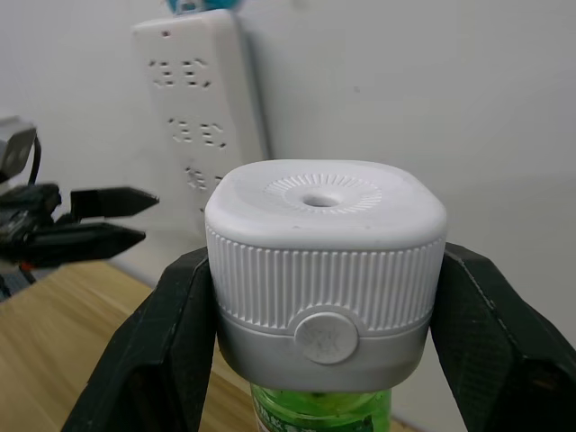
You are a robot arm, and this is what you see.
Operator: Would you mind estimating how wide the mosquito repellent heater at <326, 261> is?
Robot: 1.9 in
Operator: What's the distance from my viewpoint to the green liquid bottle at <317, 409>?
Robot: 3.2 in
Operator: Work out how far the mosquito repellent heater at <326, 261> is from the camera's viewpoint.
Robot: 2.6 in
